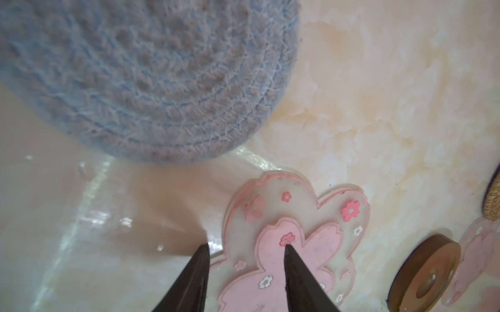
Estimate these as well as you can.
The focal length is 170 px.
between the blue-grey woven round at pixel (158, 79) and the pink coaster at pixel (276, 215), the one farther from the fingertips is the blue-grey woven round.
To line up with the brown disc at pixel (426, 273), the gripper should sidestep right.
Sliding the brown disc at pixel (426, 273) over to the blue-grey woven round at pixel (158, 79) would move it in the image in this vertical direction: up.
